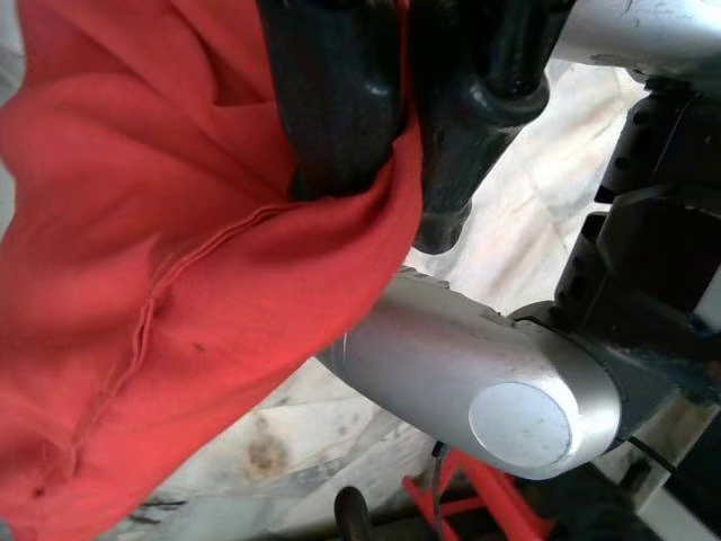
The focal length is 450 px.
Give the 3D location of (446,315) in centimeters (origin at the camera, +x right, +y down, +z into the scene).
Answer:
(4.9, 2.8, 26.4)

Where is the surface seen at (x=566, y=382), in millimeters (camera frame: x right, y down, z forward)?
(103, 58, 225)

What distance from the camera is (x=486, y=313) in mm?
265

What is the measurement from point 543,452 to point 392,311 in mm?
111

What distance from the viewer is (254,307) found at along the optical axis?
7.3cm

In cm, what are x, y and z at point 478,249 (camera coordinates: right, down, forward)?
(26.9, -4.2, 104.3)

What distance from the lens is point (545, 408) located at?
22.6 centimetres

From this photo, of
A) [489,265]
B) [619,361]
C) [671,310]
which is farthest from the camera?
[489,265]

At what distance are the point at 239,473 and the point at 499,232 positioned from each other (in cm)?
85.8

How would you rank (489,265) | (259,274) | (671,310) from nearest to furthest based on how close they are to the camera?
(259,274) < (671,310) < (489,265)

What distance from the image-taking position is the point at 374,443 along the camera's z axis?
49.23 inches

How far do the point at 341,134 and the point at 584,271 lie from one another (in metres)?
0.22

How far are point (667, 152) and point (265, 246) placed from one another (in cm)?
22.0

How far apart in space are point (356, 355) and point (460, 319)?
2.68 inches

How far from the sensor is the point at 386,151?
6.2 cm

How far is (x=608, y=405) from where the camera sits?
231 millimetres

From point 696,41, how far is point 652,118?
0.04 m

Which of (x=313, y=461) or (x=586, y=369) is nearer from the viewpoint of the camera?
(x=586, y=369)

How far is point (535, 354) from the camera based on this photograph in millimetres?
235

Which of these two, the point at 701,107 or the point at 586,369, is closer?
the point at 701,107

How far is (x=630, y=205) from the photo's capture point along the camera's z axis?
21.5 centimetres

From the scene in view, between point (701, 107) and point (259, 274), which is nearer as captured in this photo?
point (259, 274)

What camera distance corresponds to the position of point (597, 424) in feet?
0.75
